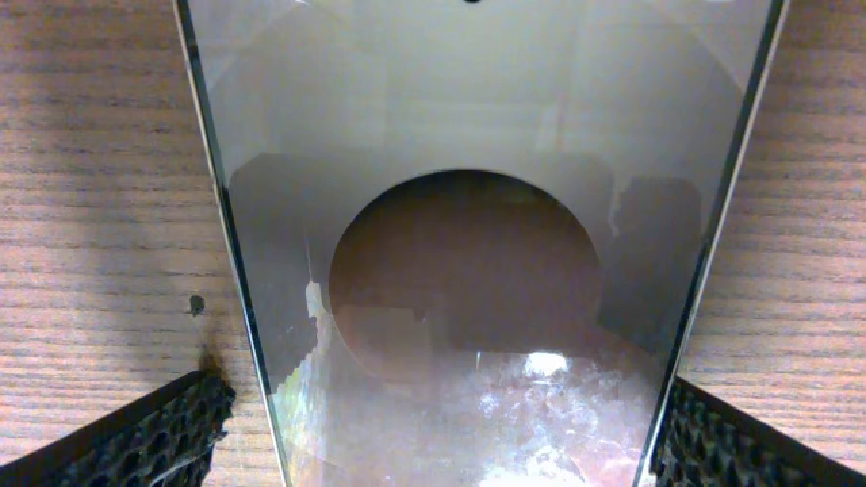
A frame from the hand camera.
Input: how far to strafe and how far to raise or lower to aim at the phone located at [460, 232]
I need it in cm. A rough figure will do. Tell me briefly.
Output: Move the gripper 0 centimetres to the right and 4 centimetres up.
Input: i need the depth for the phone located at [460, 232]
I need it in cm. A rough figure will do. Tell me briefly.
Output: Maybe 7 centimetres.
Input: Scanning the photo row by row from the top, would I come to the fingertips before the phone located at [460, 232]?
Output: No.
